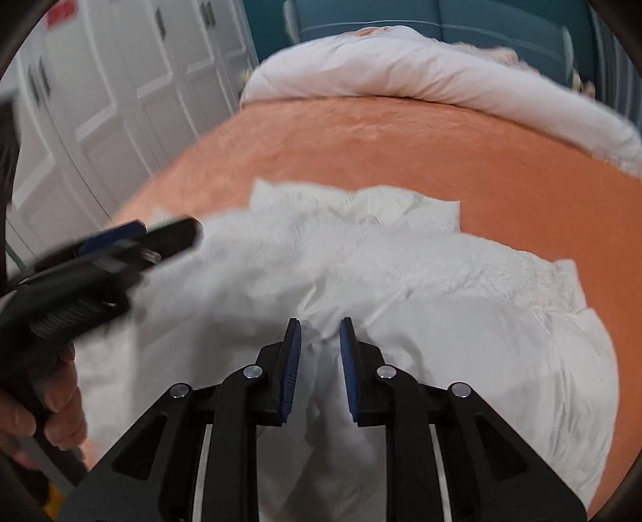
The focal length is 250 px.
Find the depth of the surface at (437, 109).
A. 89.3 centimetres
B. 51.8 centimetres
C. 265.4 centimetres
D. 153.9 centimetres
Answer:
B
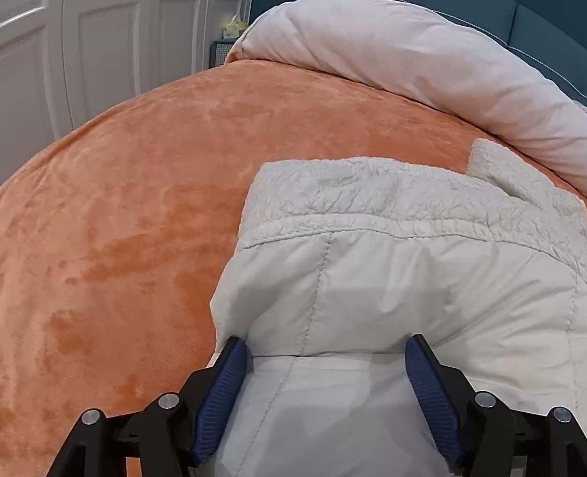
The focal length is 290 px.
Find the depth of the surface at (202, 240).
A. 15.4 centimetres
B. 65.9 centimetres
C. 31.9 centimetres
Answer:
A
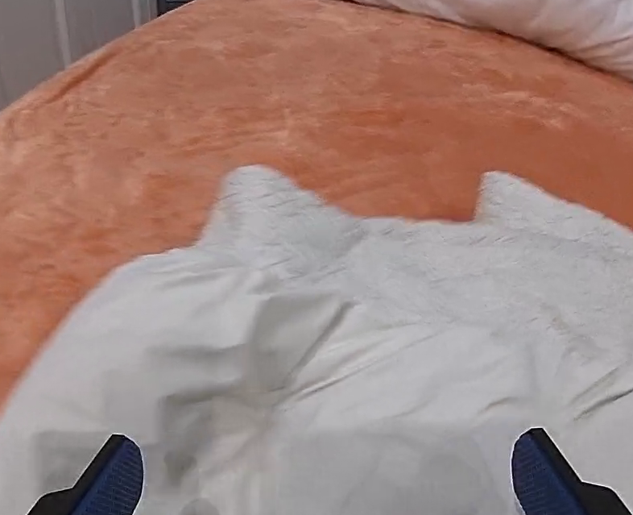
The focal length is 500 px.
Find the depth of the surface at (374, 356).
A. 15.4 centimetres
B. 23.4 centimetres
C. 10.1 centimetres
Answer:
A
